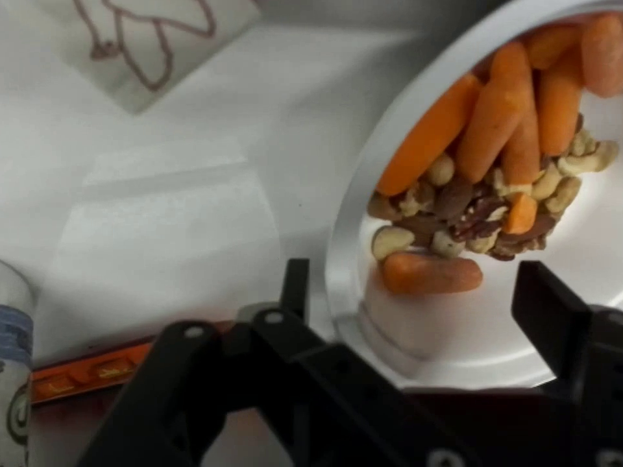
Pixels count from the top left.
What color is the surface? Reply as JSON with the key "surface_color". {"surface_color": "white"}
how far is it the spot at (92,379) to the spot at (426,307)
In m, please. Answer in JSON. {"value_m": 0.159}
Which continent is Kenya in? Africa
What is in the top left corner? It is a piece of pale paper or card with a reddish-brown line drawing on it.
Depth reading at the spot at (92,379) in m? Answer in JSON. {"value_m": 0.227}
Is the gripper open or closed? It is open.
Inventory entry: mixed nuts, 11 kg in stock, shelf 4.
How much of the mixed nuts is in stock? There are 11 kg of mixed nuts in stock.
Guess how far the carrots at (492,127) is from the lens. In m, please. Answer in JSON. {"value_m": 0.154}
